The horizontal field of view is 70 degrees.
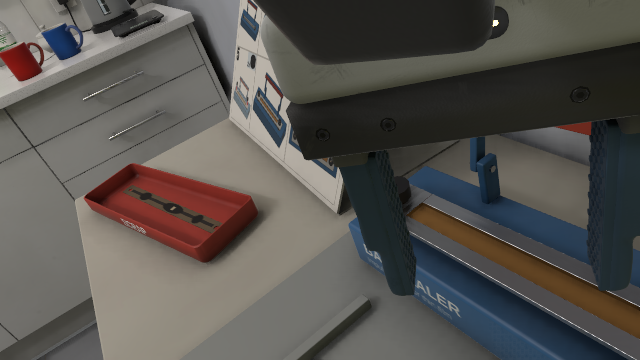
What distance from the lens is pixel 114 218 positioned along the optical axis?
2.253 ft

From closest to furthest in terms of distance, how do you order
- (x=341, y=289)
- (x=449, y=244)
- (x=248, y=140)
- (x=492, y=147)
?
(x=449, y=244), (x=341, y=289), (x=492, y=147), (x=248, y=140)

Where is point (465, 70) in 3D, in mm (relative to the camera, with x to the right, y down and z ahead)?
(39, -29, 121)

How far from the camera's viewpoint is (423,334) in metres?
0.377

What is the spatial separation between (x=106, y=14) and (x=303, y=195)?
1.436m

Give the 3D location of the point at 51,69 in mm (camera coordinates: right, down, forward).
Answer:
(-826, -340, 1406)

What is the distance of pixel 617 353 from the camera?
26.8cm

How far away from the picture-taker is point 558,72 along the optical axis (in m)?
0.116

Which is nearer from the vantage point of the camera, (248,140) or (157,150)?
(248,140)

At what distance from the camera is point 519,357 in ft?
1.020

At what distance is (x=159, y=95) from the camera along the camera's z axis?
1557 mm

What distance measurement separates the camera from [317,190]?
58.3 centimetres

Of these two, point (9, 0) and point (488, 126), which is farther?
point (9, 0)

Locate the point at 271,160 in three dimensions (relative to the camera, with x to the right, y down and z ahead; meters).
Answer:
(-0.075, -0.030, 0.708)

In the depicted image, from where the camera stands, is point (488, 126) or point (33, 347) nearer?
point (488, 126)

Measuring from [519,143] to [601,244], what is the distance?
422 mm

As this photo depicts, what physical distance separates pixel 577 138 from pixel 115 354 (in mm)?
539

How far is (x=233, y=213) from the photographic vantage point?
0.615m

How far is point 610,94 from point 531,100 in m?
0.018

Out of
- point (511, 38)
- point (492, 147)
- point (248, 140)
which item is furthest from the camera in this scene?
point (248, 140)

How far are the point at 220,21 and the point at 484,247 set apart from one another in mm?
1232

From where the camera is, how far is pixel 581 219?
1.419 ft

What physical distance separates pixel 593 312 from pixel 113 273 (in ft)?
1.773
